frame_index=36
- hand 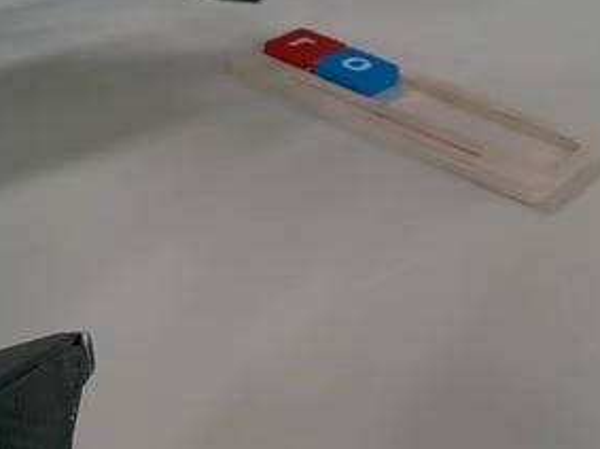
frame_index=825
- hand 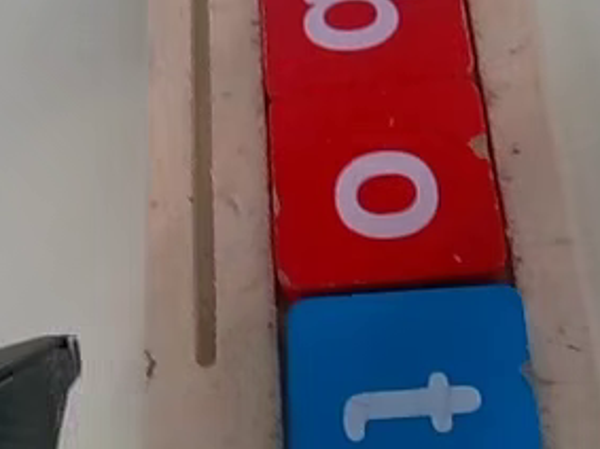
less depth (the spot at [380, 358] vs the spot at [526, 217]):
The spot at [380, 358]
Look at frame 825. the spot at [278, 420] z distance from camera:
0.12 meters
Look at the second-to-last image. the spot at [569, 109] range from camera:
0.39 meters
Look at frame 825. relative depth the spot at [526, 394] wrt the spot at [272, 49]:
-0.03 meters
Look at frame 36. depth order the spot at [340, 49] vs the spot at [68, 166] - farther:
The spot at [340, 49]
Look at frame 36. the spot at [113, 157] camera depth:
0.34 meters
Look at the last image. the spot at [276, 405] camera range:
0.12 meters
